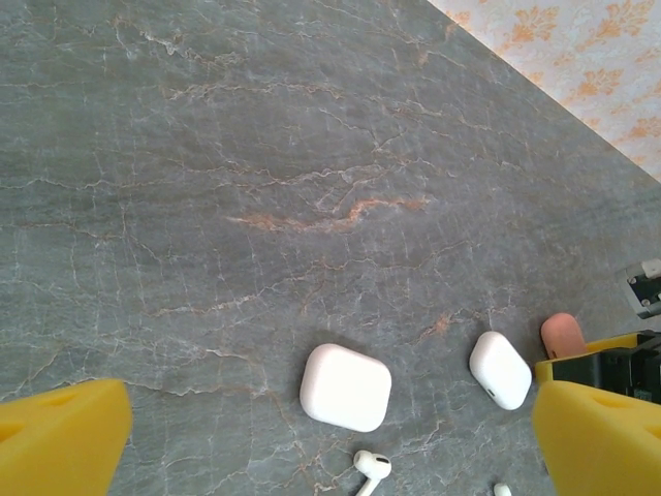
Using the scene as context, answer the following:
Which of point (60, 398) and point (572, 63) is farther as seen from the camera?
point (572, 63)

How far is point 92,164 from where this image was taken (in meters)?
0.214

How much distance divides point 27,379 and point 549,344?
1.306 feet

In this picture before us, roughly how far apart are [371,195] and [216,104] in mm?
129

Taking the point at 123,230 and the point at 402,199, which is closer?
the point at 123,230

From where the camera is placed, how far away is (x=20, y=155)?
19.7 centimetres

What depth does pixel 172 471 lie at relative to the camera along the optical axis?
199 millimetres

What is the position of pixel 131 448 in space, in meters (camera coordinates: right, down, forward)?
(-0.092, 0.095, 0.192)

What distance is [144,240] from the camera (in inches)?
8.60

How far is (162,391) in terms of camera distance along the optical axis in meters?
0.205

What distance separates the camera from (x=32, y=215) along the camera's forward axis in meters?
0.194

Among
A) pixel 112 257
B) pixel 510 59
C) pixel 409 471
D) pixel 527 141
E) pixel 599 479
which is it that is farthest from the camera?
pixel 510 59

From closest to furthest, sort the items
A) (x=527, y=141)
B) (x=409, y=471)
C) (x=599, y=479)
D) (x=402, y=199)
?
(x=599, y=479) → (x=409, y=471) → (x=402, y=199) → (x=527, y=141)

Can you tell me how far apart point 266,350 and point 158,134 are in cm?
14.2

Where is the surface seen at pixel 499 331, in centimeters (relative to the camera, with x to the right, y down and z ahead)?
(15.3, 7.3, 35.7)

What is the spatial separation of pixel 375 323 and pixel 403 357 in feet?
0.108

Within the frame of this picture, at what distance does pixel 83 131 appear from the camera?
215 mm

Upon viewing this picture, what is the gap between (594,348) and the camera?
38.5cm

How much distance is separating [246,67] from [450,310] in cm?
24.1

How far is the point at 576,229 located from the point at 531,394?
225mm

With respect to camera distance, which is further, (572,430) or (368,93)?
(368,93)

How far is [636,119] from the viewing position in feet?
1.933

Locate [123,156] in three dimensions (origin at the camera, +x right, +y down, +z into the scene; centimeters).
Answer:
(-11.2, -5.1, 22.3)
